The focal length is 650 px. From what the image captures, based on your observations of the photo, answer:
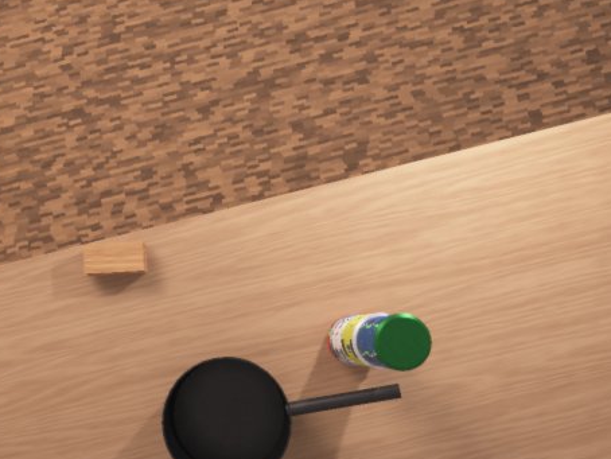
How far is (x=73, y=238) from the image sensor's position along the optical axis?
1.803 metres

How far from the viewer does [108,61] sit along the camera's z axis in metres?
1.898

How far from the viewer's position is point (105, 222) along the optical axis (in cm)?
181.9

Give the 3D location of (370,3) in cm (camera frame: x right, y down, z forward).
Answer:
(18.2, -65.2, 199.2)

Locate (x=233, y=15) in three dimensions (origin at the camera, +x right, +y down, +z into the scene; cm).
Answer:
(-21.5, -62.4, 195.2)

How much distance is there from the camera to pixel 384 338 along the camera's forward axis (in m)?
0.755

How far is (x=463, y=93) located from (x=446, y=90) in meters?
0.050

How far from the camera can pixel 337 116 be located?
1928mm

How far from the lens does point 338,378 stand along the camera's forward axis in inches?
43.86

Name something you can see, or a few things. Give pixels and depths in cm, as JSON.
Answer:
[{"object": "pot", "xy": [240, 420], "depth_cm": 108.4}, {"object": "block", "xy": [115, 259], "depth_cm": 107.5}, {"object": "can", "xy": [394, 342], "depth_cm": 75.5}]

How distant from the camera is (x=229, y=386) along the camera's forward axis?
1.091m

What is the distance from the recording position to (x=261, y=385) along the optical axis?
3.597 feet
